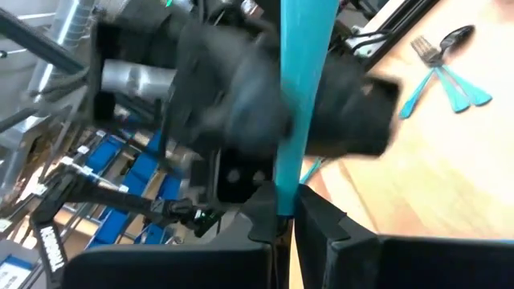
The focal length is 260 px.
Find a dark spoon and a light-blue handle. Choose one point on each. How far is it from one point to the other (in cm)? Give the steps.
Dark spoon: pixel (458, 37), depth ≈ 38.1 cm
Light-blue handle: pixel (407, 108), depth ≈ 39.1 cm
Difference in the image plane ≈ 12.6 cm
Depth difference = 39.1 - 38.1 = 1.0 cm
Straight-line distance = √(difference in the image plane² + depth difference²) = √(12.6² + 1.0²) = 12.6 cm
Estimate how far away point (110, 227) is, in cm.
287.2
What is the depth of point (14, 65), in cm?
337.5
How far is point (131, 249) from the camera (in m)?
0.035
